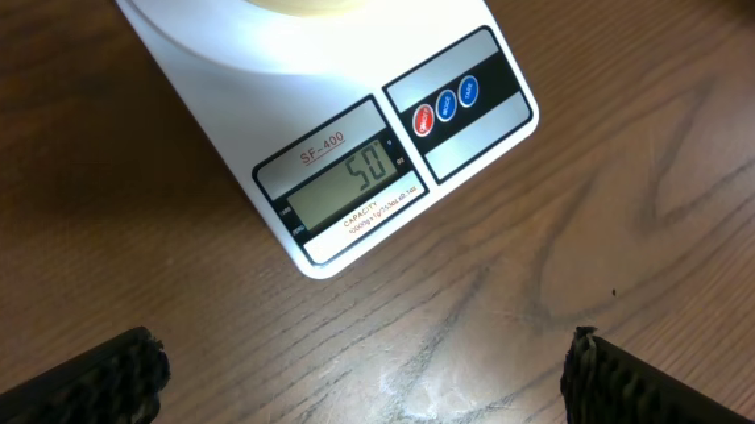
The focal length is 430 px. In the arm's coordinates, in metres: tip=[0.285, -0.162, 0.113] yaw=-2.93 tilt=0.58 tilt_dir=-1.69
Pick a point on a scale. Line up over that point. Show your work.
Scale: pixel (357, 107)
Where the gripper would land: (314, 297)
Gap right in the image ≈ 0.015 m
Gap up in the image ≈ 0.089 m
Image right, in the arm's axes = (cos(yaw), sin(yaw)) = (cos(-2.93), sin(-2.93)) = (-0.978, -0.210)
Image up, in the arm's axes = (-sin(yaw), cos(yaw)) = (0.210, -0.978)
Move = gap right × image right + gap up × image up = 0.015 × (-0.978, -0.210) + 0.089 × (0.210, -0.978) = (0.004, -0.090) m
New position = tip + move = (0.285, -0.162) + (0.004, -0.090) = (0.289, -0.252) m
Length of the move = √(0.004² + (-0.090)²) = 0.090 m
Lined up already (within 0.02 m)? 0.090 ≥ 0.02, so no
